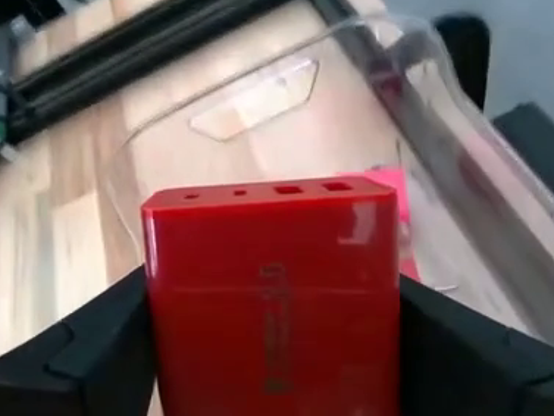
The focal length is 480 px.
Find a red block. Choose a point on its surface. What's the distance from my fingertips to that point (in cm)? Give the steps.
Where the fingertips would meet: at (269, 285), depth ≈ 10.9 cm
Red block: at (274, 296), depth ≈ 8.3 cm
Ahead = object depth - fingertip depth = 8.3 - 10.9 = -2.6 cm
Right of the fingertips ≈ -0.2 cm
Down from the fingertips ≈ -0.3 cm
Total distance = √(ahead² + right² + down²) = √((-2.6)² + (-0.2)² + (-0.3)²) = 2.6 cm
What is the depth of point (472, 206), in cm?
26.5
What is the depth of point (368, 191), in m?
0.08
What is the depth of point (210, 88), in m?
0.41
